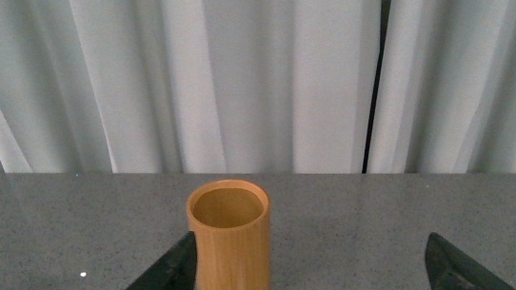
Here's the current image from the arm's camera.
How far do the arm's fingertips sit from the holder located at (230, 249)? 9.8 inches
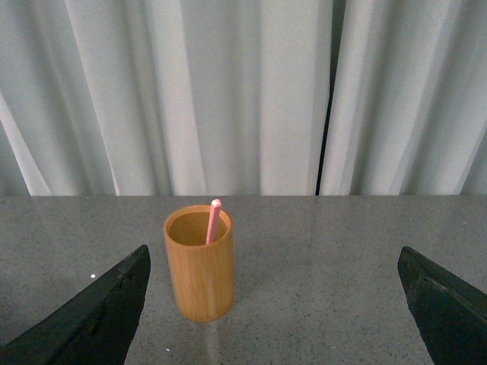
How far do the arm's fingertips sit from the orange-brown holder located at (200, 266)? 10.1 inches
